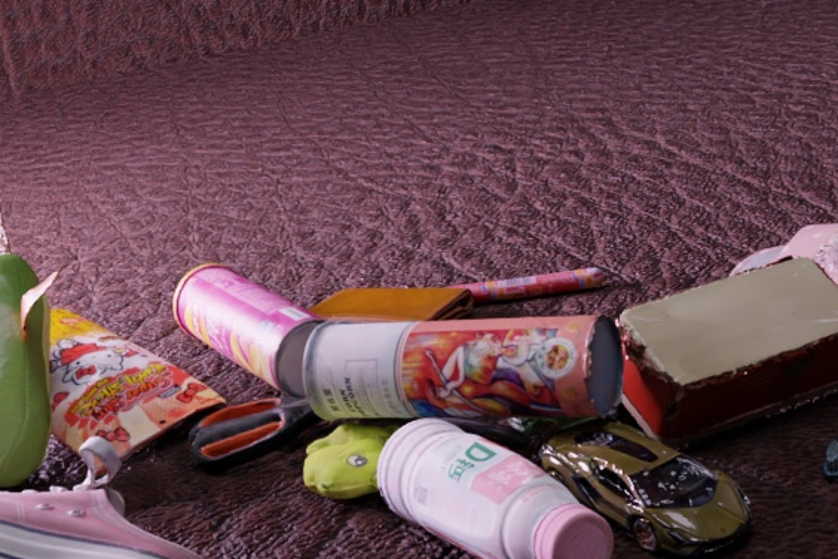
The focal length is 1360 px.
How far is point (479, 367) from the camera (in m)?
0.90
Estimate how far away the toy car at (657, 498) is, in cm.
84.7
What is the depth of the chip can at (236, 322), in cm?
115.4
